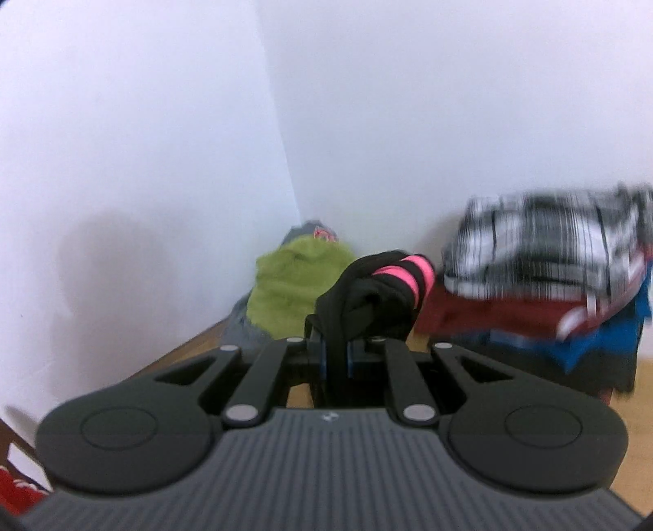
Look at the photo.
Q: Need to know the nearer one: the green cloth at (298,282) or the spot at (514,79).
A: spot at (514,79)
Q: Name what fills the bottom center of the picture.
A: A black robotic gripper
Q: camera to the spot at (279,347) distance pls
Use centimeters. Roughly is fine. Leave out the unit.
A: 10
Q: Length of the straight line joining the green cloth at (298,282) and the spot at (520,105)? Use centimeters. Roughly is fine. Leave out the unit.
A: 73
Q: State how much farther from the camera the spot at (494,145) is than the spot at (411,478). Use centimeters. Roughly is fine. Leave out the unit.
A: 45
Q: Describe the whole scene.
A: A black gripper is in the foreground, facing the corner of a room with plain white walls. In front of it are crumpled fabric items in green, grey and black with pink stripes, and to the right is a stack of folded fabrics in several colors. They rest on a wood-colored surface.
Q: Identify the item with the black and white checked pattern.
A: It is a folded piece of plaid fabric, likely a garment.
